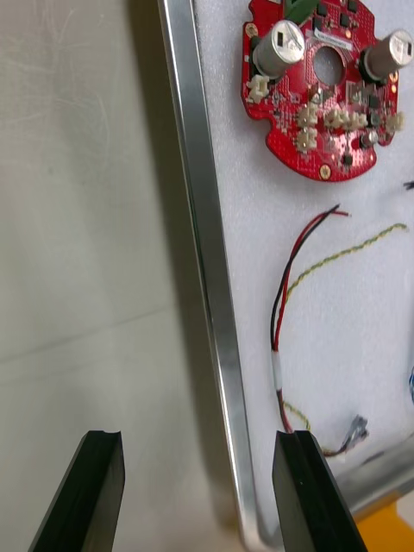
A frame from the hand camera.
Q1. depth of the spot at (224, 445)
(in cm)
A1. approximately 20.3 cm

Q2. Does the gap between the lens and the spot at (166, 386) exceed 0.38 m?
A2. no

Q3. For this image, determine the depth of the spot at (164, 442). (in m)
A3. approximately 0.186 m

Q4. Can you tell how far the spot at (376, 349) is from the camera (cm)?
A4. approximately 23.3 cm

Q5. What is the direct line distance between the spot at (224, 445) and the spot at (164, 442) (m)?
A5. approximately 0.039 m

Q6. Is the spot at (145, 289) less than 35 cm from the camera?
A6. yes

